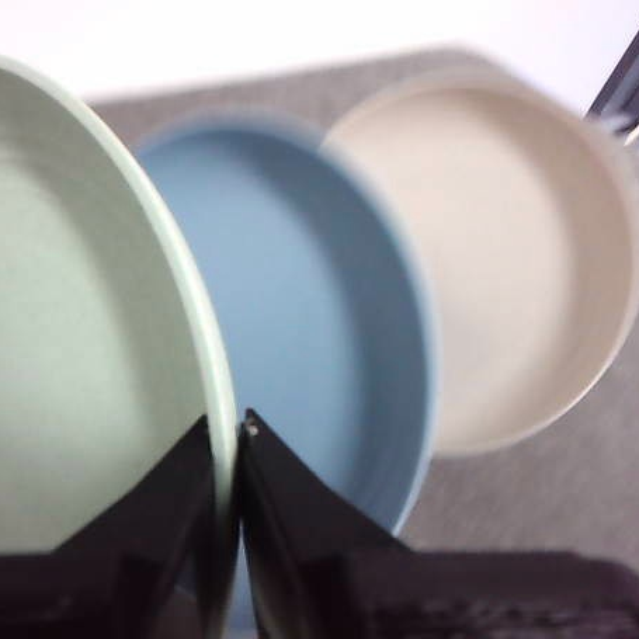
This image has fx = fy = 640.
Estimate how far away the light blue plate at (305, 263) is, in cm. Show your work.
Physical span: about 15.6 cm
Edges: (239, 119), (401, 521)
Span in pixels = sqrt((401 - 239)^2 + (521 - 119)^2) = 433 px
Distance from the camera = focal length * physical span / span in pixels = 640 * 15.6 / 433 = 23.1 cm
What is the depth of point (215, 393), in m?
0.109
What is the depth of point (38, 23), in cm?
52.4
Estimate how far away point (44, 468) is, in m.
0.169
